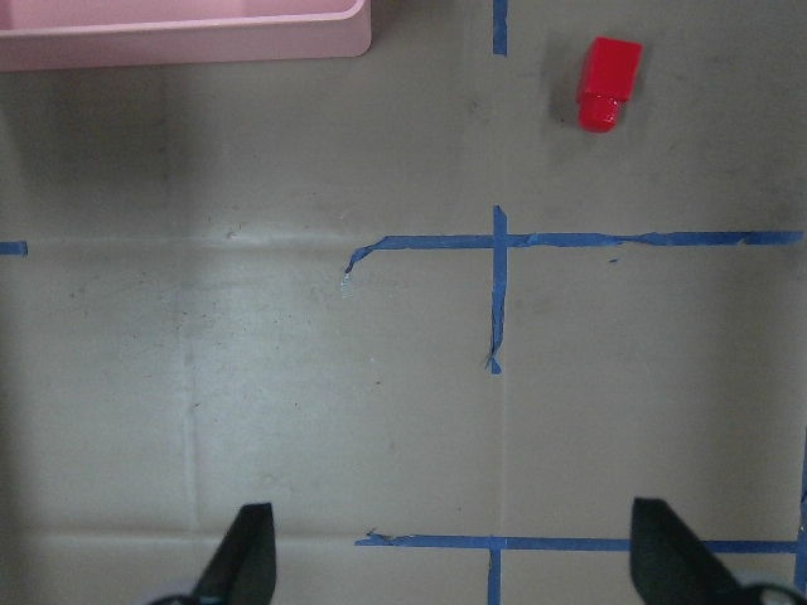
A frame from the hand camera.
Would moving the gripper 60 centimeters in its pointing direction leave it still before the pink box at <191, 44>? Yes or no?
no
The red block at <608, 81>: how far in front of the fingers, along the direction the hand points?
roughly 25.4 centimeters
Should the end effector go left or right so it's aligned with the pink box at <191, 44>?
left
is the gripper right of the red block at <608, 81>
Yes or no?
no
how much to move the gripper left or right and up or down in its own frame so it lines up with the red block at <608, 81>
right 12.3 centimeters, up 17.9 centimeters
